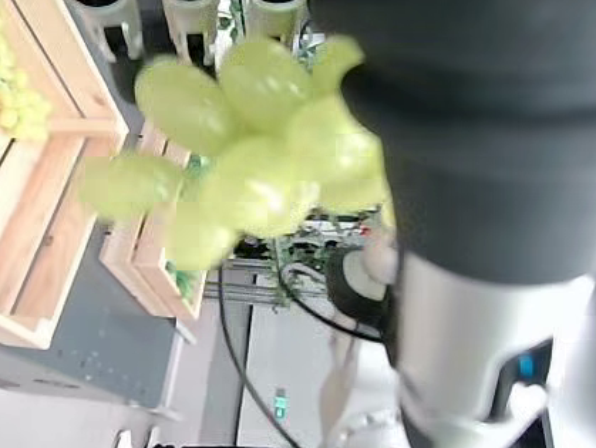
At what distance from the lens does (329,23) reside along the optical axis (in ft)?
0.229

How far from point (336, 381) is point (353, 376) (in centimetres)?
1.9

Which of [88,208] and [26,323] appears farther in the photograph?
[26,323]

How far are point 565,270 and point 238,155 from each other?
0.215 feet

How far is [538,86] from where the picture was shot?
0.190 ft

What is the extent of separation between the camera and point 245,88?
10.2 centimetres

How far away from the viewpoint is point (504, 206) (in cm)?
7.1

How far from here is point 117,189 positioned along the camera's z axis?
116 millimetres

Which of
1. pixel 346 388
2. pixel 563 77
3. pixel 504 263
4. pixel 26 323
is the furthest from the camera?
pixel 26 323

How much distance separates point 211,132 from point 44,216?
1.690ft

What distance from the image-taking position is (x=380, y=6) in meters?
0.060

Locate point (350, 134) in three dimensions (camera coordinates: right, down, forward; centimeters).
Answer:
(1.0, -1.8, 9.4)

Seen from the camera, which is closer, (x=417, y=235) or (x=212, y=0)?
(x=417, y=235)

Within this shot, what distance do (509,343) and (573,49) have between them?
60 mm

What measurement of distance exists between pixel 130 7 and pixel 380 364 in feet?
0.663

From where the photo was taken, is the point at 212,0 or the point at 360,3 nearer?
the point at 360,3

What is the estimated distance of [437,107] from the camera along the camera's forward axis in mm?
65

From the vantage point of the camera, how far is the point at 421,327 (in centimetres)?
10.2

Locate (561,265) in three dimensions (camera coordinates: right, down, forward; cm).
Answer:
(4.3, 0.7, 7.8)

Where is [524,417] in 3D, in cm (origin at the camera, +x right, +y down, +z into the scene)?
(6.2, 5.4, 12.8)

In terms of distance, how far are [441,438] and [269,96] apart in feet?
0.366

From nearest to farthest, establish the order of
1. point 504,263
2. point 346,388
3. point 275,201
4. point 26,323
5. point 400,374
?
1. point 504,263
2. point 275,201
3. point 400,374
4. point 346,388
5. point 26,323

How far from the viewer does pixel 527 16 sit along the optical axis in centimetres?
5.3
